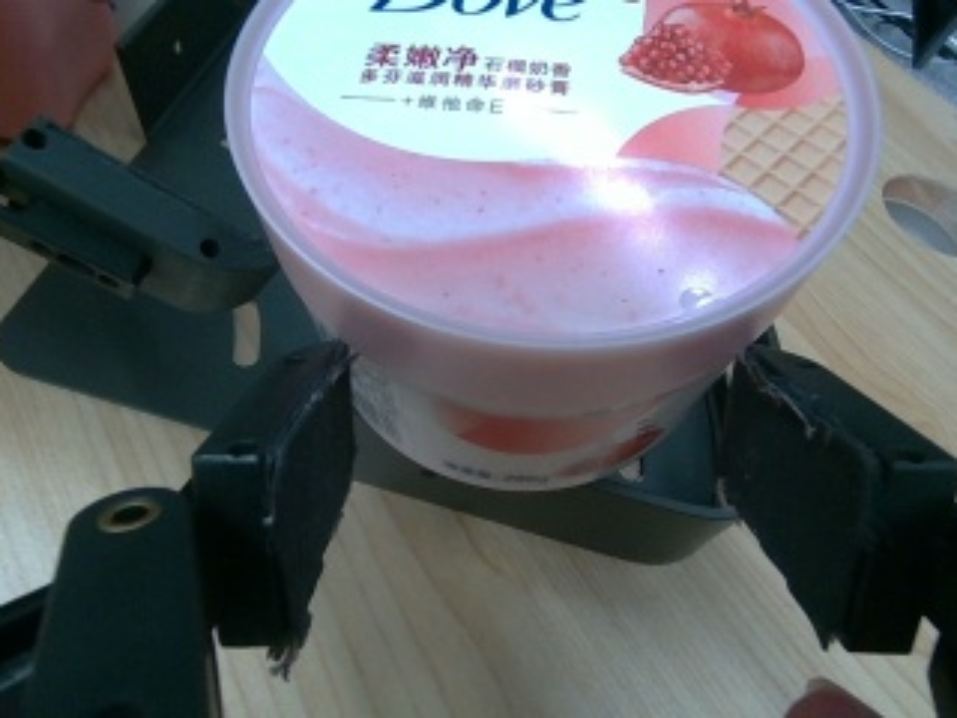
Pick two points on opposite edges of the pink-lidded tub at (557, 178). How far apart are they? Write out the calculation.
Actual size ≈ 6.3 cm
Edge pixels: (273, 245), (832, 245)
Apparent size = 832 - 273 = 559 px
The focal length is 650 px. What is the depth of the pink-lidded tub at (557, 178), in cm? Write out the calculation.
Depth = focal length × actual size / apparent size = 650 × 6.3 / 559 = 7.3 cm
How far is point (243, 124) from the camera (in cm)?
9.5
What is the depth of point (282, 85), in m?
0.10
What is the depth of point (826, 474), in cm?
7.2
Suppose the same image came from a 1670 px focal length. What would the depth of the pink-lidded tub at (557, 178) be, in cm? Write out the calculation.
Depth = focal length × actual size / apparent size = 1670 × 6.3 / 559 = 18.8 cm
